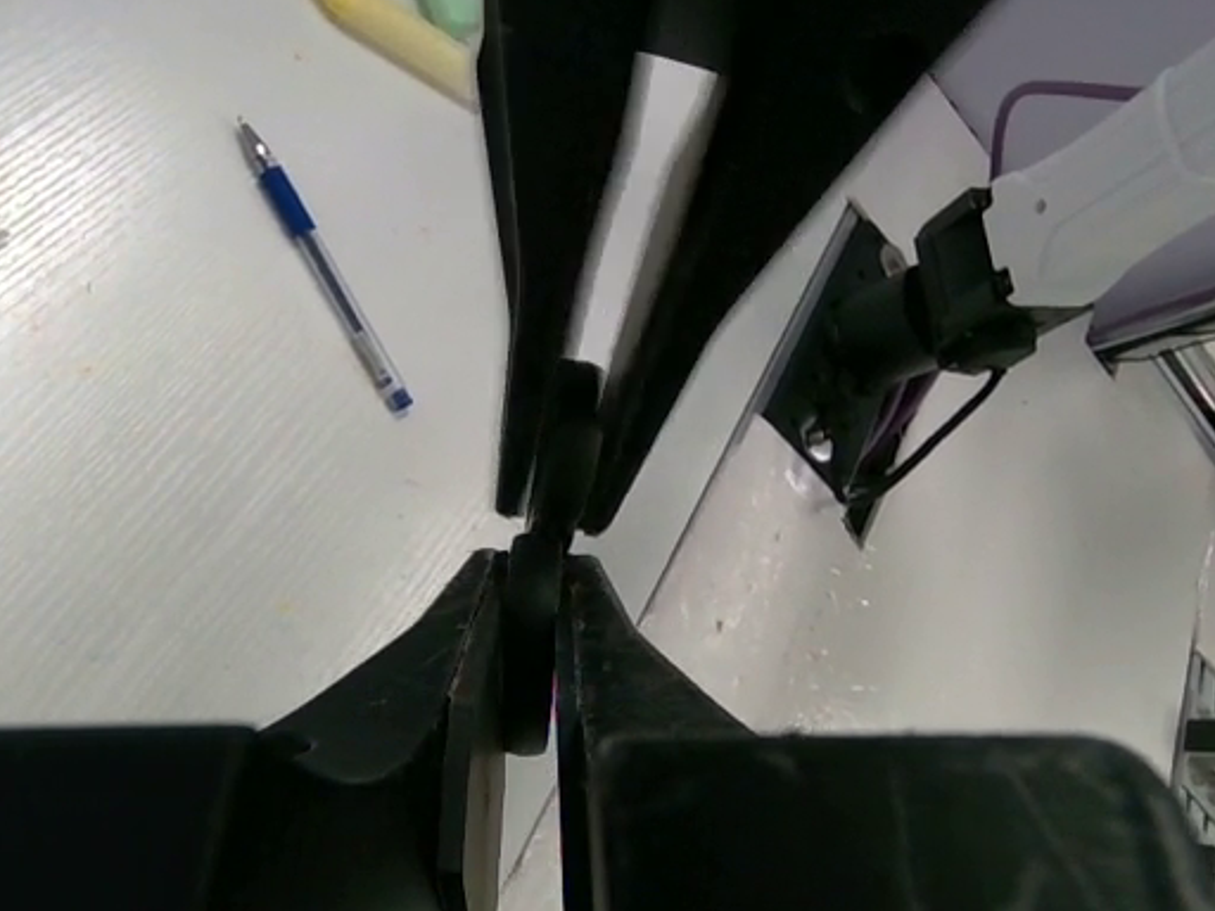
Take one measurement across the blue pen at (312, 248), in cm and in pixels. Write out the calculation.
Real size ≈ 13.8 cm
Opposite edges: (238, 118), (406, 410)
Size in the image = √((406 - 238)² + (410 - 118)²) = 337 px
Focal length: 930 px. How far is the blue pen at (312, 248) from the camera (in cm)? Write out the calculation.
Depth = focal length × real size / size in the image = 930 × 13.8 / 337 = 38.1 cm
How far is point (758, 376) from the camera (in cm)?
54.0
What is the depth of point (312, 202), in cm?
39.6
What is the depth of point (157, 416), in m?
0.339
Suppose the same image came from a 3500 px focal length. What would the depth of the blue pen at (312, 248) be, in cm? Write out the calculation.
Depth = focal length × real size / size in the image = 3500 × 13.8 / 337 = 143.3 cm
